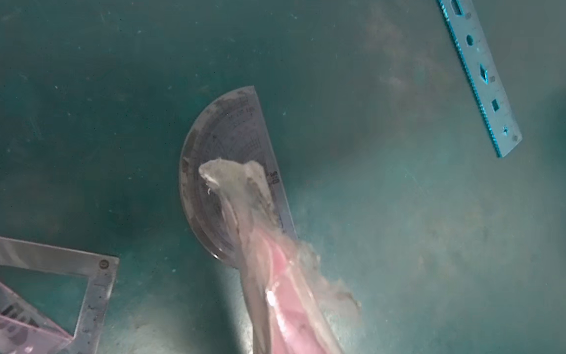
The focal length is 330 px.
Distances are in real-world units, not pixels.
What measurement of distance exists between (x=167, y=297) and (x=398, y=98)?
0.603ft

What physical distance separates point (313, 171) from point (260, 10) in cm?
9.0

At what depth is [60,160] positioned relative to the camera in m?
0.145

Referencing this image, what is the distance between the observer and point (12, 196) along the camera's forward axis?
0.448 ft

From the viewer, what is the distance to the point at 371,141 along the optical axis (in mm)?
218

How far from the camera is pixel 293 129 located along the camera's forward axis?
195 mm

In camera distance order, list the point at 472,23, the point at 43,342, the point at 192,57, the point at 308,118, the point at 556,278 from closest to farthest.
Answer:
the point at 43,342 < the point at 192,57 < the point at 308,118 < the point at 472,23 < the point at 556,278

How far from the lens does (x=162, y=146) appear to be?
0.164 meters

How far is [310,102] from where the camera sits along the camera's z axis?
0.660 ft

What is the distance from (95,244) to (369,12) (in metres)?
0.205

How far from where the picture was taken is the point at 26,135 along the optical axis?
0.141m

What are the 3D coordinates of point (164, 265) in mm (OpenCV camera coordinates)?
(-59, 41, 160)

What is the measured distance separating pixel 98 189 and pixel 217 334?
9.0 cm

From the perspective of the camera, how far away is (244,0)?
0.188 m

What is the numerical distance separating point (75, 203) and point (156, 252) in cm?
4.1

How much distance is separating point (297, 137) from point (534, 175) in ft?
0.731

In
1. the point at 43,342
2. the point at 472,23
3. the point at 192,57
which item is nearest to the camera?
the point at 43,342

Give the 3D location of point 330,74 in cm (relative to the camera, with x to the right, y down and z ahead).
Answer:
(2.8, -5.8, 20.8)

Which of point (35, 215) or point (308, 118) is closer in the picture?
point (35, 215)

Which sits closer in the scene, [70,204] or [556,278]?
[70,204]

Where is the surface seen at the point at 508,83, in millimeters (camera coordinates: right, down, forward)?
(180, -69, 279)

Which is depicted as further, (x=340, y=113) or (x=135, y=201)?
(x=340, y=113)

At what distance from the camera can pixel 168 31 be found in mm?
170
